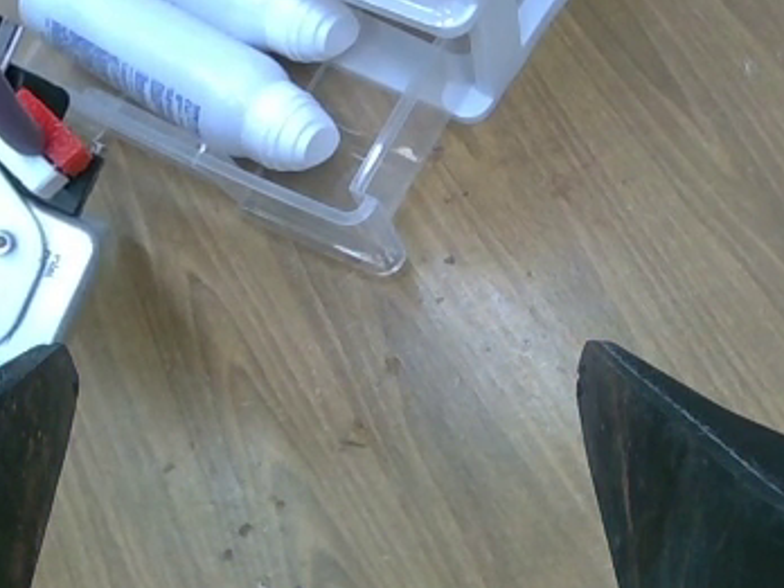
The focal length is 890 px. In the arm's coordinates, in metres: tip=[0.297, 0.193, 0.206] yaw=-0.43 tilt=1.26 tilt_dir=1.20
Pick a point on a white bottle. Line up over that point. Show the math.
White bottle: pixel (194, 75)
Where the gripper would land: (446, 492)
Error right in the image ≈ -0.086 m
Error up in the image ≈ 0.158 m
Image right, in the arm's axes = (cos(yaw), sin(yaw)) = (cos(-0.43), sin(-0.43)) = (0.909, -0.417)
Image up, in the arm's axes = (-sin(yaw), cos(yaw)) = (0.417, 0.909)
Move = error right * image right + error up * image up = -0.086 * (0.909, -0.417) + 0.158 * (0.417, 0.909) = (-0.012, 0.179) m
Goal = tip + move = (0.297, 0.193) + (-0.012, 0.179) = (0.285, 0.372) m
Distance to move = sqrt((-0.012)^2 + 0.179^2) = 0.179 m
Lined up already (within 0.02 m)? 0.179 >= 0.02, so no
